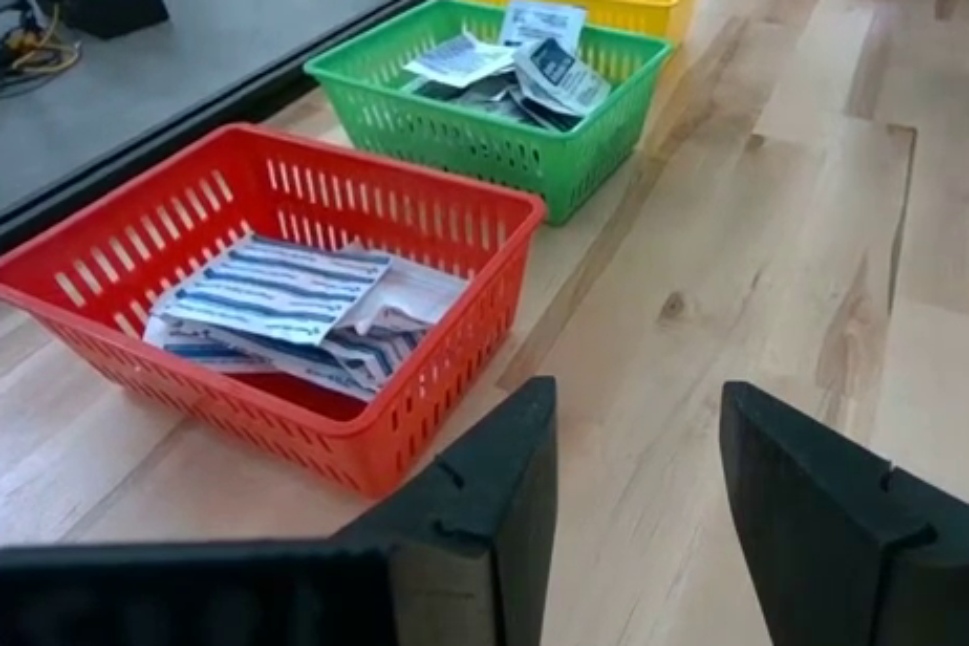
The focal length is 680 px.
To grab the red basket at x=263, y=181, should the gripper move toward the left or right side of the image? Left
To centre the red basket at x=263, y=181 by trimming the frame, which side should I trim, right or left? Right
